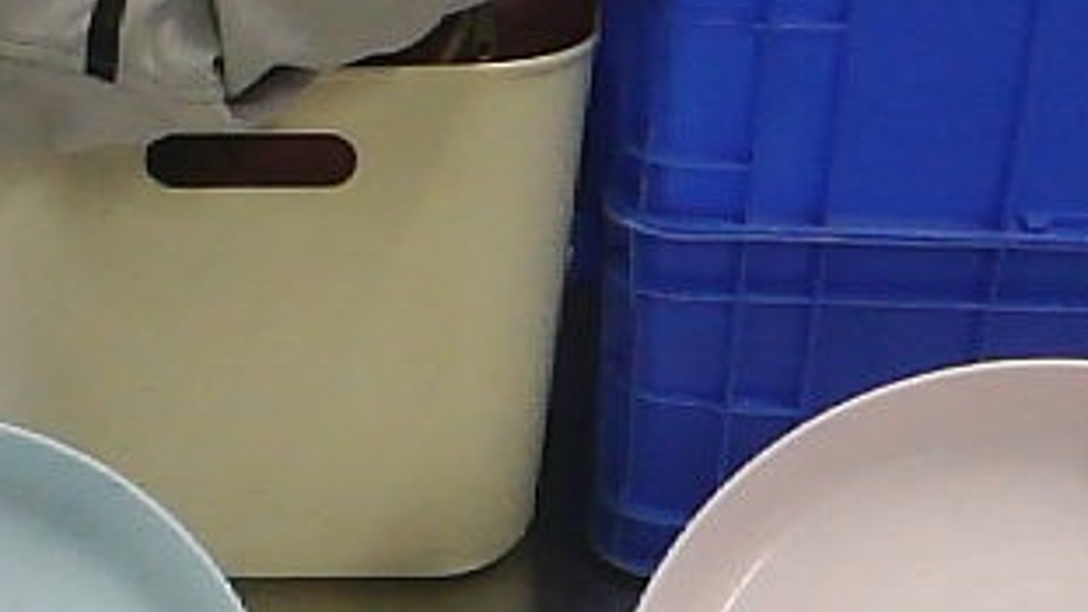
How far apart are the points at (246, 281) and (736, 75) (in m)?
0.198
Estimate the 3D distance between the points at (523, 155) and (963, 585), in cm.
30.1
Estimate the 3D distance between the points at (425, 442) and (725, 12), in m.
0.204
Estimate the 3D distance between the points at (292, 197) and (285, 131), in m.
0.025
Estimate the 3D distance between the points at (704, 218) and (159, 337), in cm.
21.3
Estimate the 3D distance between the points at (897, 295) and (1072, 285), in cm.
6.9
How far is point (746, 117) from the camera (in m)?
0.632
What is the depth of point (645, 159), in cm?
67.3
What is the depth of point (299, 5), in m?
0.521
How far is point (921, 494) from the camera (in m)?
0.370
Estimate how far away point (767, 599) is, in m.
0.368
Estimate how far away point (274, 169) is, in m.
0.642
